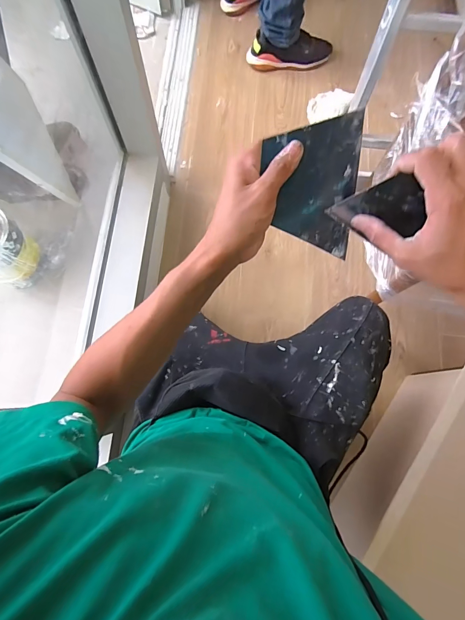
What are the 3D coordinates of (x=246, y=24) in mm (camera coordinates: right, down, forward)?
(56, -1117, 1293)

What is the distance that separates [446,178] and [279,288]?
73.3 cm

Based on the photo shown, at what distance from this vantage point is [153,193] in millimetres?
911

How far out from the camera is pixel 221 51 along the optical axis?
4.061ft

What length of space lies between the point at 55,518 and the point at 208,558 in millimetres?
104

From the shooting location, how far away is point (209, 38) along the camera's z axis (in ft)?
4.13

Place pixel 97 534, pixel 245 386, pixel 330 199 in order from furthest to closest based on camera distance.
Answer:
pixel 245 386 > pixel 330 199 > pixel 97 534

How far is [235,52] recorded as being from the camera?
124.2 cm

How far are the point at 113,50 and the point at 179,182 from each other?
1.516 feet

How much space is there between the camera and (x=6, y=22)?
102.9 cm

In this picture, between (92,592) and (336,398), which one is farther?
(336,398)

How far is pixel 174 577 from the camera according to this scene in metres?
0.20

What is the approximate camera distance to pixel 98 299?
0.81 metres

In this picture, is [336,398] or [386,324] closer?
[336,398]

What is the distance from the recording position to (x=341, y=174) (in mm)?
337

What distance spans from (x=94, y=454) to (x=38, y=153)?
124.3 cm

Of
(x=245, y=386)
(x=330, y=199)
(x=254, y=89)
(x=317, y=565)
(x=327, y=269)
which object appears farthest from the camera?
(x=254, y=89)

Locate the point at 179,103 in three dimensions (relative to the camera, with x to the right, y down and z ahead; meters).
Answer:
(-0.191, -0.745, 1.192)

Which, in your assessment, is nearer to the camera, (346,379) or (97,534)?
(97,534)

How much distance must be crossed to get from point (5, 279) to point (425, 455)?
1.13 meters

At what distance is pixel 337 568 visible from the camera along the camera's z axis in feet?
0.87

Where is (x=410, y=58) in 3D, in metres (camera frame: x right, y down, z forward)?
(0.679, -0.960, 1.263)

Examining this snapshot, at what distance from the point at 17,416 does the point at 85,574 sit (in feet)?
0.61
